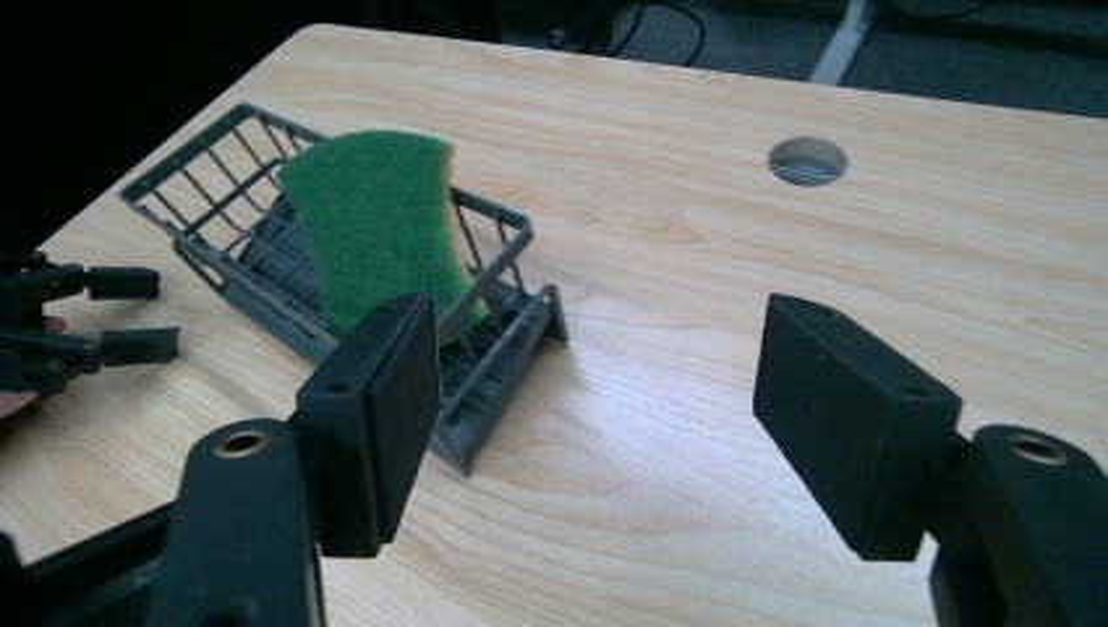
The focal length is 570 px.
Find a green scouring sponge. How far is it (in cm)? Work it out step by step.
Pixel: (367, 181)
Edge pixels: (312, 243), (449, 209)
Size in the image = √((449 − 312)² + (243 − 209)²) = 141 px
Real size ≈ 6.3 cm
Depth = focal length × real size ÷ size in the image = 570 × 6.3 ÷ 141 = 25.5 cm
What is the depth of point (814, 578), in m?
0.239
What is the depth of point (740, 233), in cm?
35.2
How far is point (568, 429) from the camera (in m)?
0.297
